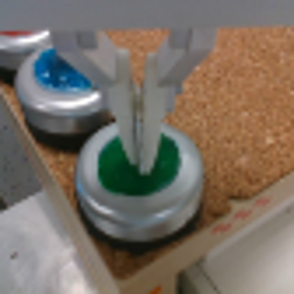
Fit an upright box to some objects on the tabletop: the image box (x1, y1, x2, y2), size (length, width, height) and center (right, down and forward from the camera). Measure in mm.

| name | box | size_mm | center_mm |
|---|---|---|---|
| green silver round button | [77, 122, 203, 242] | [62, 55, 37] | [-3, 22, 192] |

